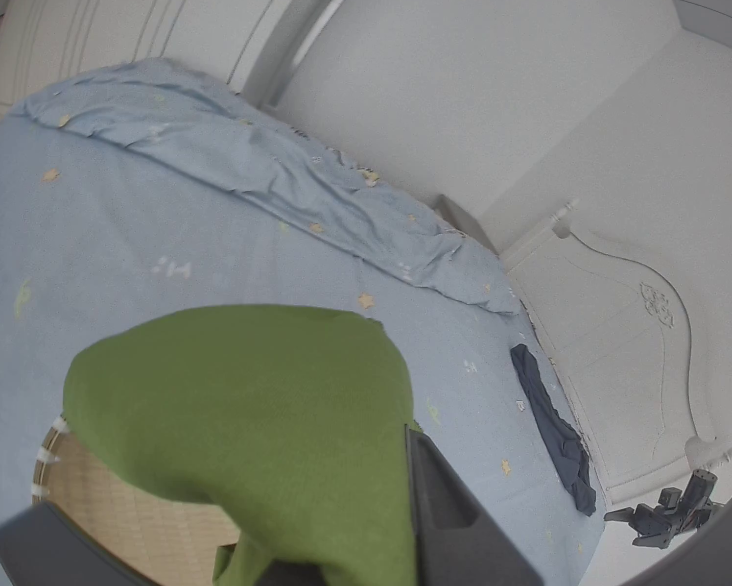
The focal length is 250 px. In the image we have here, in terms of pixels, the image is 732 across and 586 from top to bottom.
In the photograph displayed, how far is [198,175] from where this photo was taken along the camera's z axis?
39.9 centimetres

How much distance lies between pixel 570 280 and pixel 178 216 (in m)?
1.464

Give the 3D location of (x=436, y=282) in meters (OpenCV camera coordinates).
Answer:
(0.190, -0.028, 0.672)

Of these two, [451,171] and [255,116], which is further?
[451,171]

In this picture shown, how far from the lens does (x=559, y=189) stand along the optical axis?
121.9 centimetres

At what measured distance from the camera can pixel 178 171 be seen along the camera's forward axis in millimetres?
388

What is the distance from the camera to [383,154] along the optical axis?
138.8 centimetres

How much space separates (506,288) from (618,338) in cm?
57.1

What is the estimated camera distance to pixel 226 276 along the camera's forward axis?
1.122 ft

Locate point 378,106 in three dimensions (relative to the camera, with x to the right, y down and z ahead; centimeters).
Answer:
(4.6, -100.1, 118.0)

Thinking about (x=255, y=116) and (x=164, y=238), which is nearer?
(x=164, y=238)

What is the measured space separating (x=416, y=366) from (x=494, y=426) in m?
0.249

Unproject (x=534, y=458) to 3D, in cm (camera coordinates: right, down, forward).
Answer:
(42.2, 42.6, 48.6)

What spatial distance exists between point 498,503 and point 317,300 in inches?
19.82

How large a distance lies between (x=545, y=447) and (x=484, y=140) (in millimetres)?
1628

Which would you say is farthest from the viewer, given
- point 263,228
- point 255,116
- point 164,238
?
point 255,116

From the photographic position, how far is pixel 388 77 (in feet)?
3.508

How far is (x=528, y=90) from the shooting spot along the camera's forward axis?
108.0 cm

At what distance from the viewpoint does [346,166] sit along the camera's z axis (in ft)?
2.654

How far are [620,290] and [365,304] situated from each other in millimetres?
1159

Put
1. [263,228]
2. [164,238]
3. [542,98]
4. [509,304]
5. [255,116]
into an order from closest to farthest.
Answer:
[164,238] → [263,228] → [255,116] → [509,304] → [542,98]

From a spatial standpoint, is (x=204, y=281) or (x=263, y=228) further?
(x=263, y=228)

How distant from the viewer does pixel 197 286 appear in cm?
30.6
